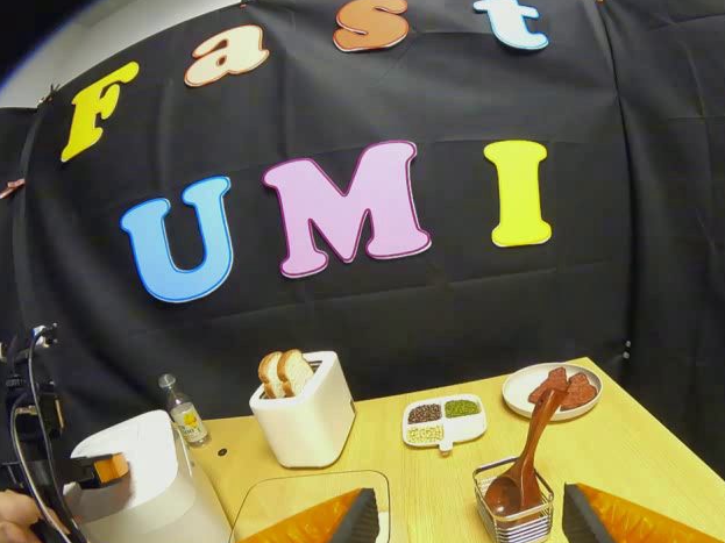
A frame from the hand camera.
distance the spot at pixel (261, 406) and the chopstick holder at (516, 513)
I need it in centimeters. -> Estimated: 43.1 cm.
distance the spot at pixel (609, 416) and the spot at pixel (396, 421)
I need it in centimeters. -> Estimated: 40.5 cm.
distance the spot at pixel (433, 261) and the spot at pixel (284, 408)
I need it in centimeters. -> Estimated: 50.8 cm.
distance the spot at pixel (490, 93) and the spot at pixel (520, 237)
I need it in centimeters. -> Estimated: 44.2 cm.
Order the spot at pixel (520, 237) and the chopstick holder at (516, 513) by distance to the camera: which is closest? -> The closer one is the chopstick holder at (516, 513).
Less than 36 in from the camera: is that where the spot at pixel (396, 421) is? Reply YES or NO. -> YES
